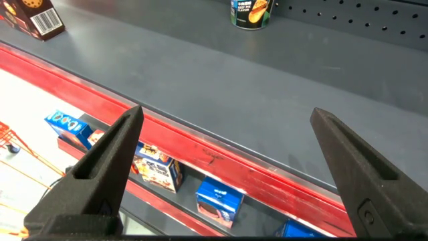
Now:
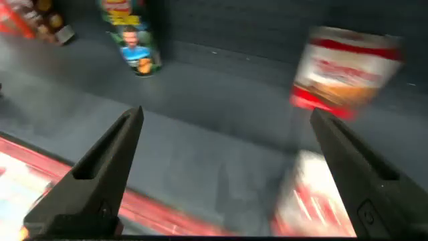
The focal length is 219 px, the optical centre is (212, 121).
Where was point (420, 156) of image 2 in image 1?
out of view
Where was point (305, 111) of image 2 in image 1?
out of view
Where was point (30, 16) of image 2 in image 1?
out of view
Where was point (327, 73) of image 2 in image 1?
out of view
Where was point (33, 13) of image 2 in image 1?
out of view
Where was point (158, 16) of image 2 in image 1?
out of view
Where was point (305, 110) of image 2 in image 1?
out of view
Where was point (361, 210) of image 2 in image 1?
on the gripper
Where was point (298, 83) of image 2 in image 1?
out of view
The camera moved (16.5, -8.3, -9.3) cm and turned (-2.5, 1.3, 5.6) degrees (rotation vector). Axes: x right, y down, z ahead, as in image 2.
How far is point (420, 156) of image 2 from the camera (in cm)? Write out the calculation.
Match in image 1: out of view, so can't triangulate
Depth ≈ 36.7 cm
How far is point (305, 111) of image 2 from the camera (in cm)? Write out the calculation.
Match in image 1: out of view, so can't triangulate
Depth ≈ 42.4 cm
